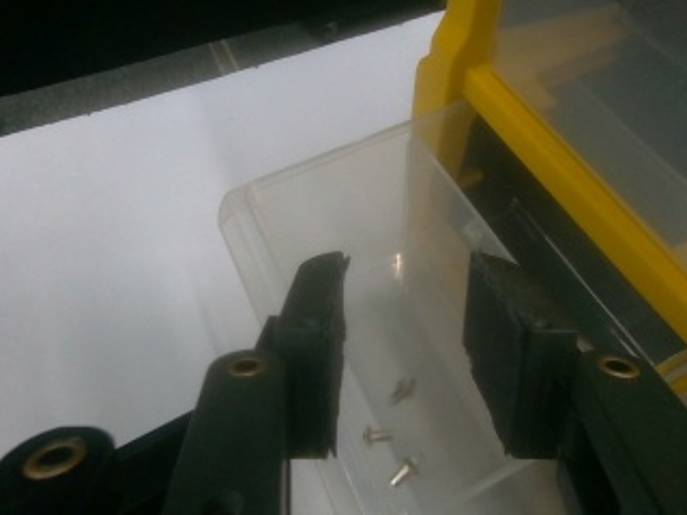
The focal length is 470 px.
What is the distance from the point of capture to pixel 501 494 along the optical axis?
19.9 centimetres

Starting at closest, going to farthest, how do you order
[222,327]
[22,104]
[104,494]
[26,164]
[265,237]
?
[104,494] → [265,237] → [222,327] → [26,164] → [22,104]

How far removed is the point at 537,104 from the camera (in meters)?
0.153

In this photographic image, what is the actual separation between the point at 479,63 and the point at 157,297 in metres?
0.198

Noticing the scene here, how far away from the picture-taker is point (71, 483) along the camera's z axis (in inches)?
2.15

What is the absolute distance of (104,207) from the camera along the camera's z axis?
0.952 ft

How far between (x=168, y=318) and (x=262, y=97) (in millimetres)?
172

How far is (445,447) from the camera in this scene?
210 millimetres

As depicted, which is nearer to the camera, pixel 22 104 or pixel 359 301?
pixel 359 301

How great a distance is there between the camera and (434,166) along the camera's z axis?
0.560 ft

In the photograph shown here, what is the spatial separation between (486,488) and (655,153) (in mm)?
100

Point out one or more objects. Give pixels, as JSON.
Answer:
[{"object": "drawer", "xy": [361, 247]}]

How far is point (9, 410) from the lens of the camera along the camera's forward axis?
0.229 meters

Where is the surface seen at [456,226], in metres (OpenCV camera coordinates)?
(0.043, -0.012, 0.175)

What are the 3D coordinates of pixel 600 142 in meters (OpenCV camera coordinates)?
(0.078, -0.035, 0.137)

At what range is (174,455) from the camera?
0.067 m

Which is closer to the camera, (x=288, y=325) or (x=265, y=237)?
(x=288, y=325)

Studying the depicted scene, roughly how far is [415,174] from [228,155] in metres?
0.162
